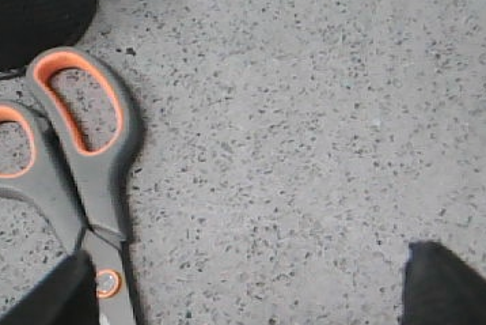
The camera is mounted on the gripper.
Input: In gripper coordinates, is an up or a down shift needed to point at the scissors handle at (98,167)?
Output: Down.
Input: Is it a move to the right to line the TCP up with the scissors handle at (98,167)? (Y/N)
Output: N.
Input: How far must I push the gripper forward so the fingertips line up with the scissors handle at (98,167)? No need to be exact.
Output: 15 centimeters.
